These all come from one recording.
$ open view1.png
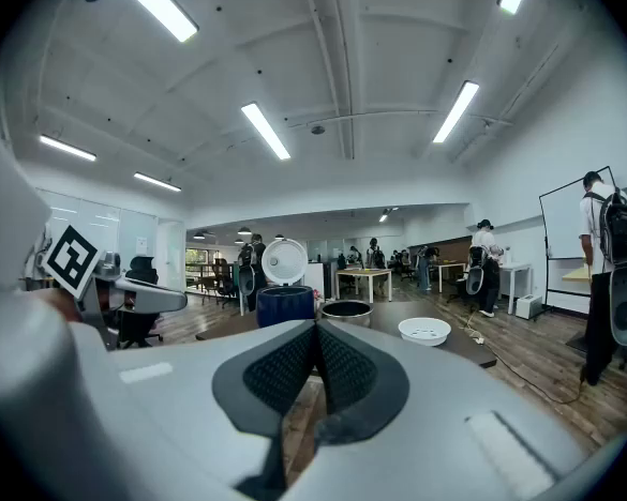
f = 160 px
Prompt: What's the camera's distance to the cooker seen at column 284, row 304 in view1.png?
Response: about 0.67 meters

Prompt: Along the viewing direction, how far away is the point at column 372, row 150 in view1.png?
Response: about 3.06 meters

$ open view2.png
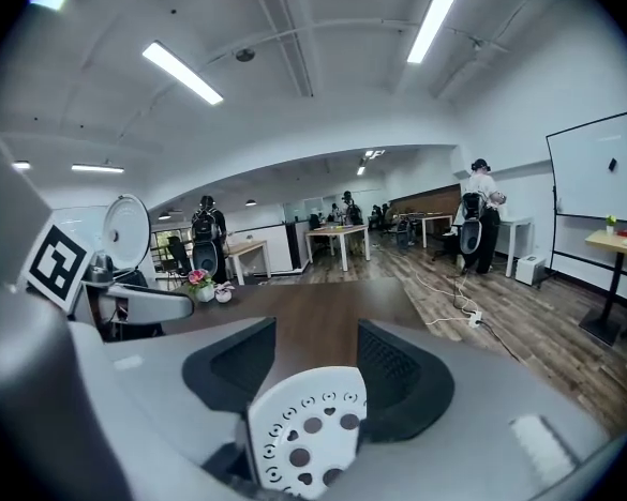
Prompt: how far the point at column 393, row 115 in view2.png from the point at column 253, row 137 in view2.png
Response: about 2.60 meters

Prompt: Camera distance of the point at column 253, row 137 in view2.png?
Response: about 2.56 meters

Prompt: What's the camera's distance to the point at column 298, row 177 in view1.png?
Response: about 3.57 meters

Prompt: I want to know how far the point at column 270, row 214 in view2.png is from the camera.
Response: about 5.21 meters

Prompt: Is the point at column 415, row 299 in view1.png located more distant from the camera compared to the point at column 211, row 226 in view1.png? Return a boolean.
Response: false

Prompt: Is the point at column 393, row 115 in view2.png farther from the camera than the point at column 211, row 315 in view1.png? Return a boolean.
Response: false

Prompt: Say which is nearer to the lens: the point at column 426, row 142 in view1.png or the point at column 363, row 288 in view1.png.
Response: the point at column 426, row 142 in view1.png

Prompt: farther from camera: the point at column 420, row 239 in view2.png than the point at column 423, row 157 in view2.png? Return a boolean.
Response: true

